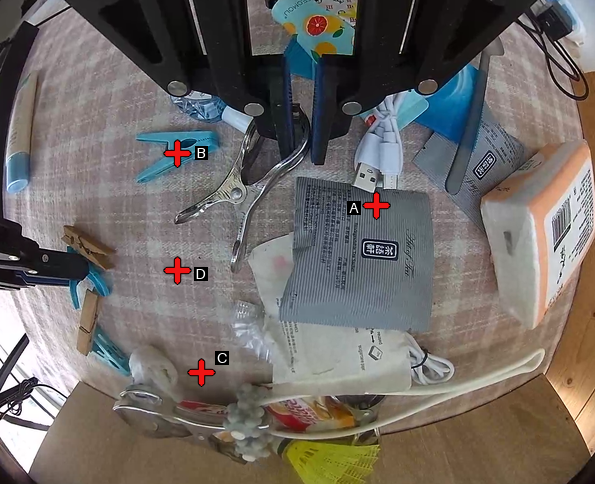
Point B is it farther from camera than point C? no
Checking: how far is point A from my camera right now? 114 mm
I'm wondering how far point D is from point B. 62 mm
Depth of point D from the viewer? 124 mm
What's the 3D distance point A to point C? 145 mm
